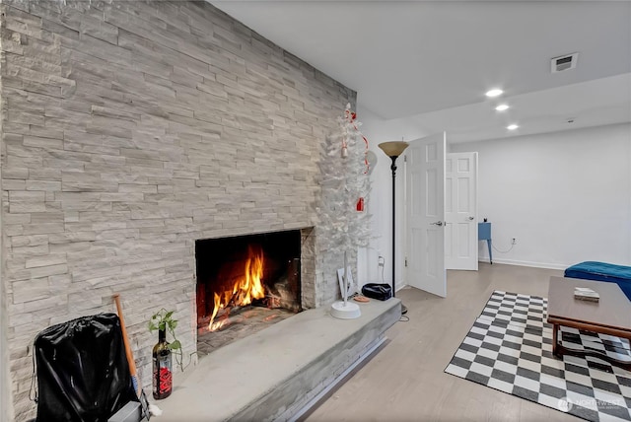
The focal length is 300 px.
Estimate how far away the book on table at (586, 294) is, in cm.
250.8
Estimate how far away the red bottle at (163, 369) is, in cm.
135.1
